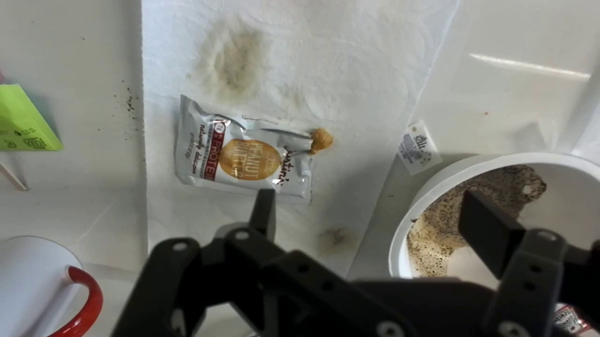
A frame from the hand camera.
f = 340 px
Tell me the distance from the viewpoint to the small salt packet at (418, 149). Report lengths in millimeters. Roughly 254 millimeters from the viewpoint.
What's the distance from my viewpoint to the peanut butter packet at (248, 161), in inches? 10.0 inches or so.
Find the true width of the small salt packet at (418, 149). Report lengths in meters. Just about 0.026 meters.
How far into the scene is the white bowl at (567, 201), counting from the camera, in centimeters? About 24.7 centimeters from the camera.
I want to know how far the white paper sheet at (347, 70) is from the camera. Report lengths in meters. It's roughly 0.226 meters from the lens.
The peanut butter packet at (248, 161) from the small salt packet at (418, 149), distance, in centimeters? Approximately 12.6 centimeters.
